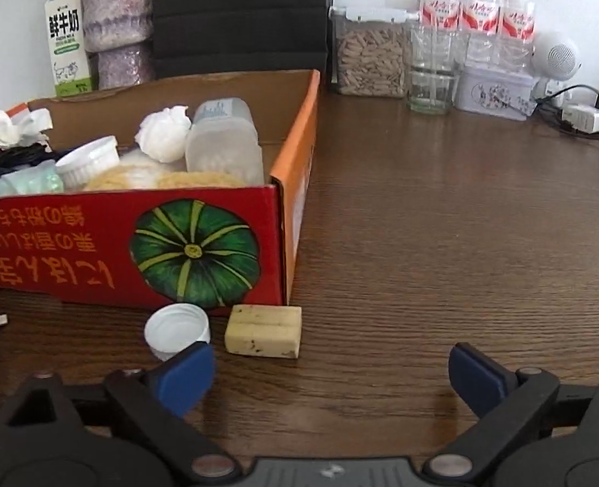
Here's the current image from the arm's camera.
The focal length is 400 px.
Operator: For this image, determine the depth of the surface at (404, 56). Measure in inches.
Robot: ~19 in
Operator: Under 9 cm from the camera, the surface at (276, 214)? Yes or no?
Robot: no
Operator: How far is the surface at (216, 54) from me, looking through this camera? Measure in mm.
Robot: ~513 mm
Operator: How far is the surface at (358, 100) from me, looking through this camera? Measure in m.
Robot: ~0.50 m
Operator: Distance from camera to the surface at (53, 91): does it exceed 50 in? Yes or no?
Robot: no
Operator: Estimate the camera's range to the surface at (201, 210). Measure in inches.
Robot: ~6 in
